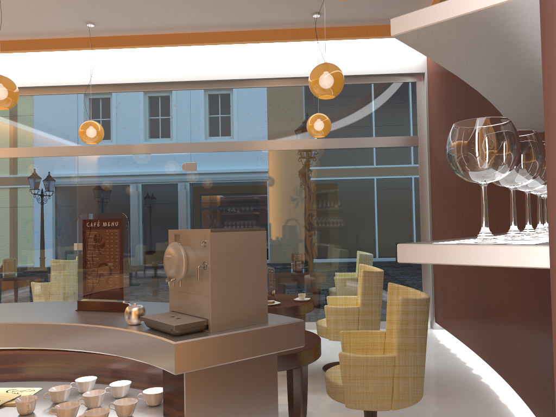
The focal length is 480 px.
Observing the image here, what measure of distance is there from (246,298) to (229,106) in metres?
5.46

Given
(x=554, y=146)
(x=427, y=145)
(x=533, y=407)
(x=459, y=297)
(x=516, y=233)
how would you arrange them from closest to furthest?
1. (x=554, y=146)
2. (x=516, y=233)
3. (x=533, y=407)
4. (x=459, y=297)
5. (x=427, y=145)

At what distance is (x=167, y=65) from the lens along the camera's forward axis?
6.79 meters

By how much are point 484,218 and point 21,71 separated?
296 inches

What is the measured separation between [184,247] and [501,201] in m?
3.23

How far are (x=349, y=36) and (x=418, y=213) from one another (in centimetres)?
253

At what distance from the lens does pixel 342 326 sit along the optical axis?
14.7 ft

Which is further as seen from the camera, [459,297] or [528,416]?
[459,297]

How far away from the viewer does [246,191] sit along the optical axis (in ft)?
22.2

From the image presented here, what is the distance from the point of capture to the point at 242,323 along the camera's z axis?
1.66 meters

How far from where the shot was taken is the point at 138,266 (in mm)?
6804

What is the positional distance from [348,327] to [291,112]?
3.38 metres

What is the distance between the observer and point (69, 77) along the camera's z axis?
6856mm

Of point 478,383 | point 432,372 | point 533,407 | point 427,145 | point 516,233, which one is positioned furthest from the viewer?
point 427,145

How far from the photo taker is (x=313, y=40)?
6.30 meters

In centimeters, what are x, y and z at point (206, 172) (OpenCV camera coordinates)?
(-102, -50, 680)

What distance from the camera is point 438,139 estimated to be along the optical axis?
6108 millimetres

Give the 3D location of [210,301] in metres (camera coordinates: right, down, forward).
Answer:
(-0.22, 0.30, 1.58)

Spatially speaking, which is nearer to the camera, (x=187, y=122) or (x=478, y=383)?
(x=478, y=383)

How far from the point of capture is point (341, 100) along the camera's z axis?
22.1 ft

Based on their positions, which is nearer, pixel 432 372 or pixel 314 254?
pixel 432 372

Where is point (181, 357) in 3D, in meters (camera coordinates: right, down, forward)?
(-0.29, 0.45, 1.47)

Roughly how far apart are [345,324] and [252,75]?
382cm
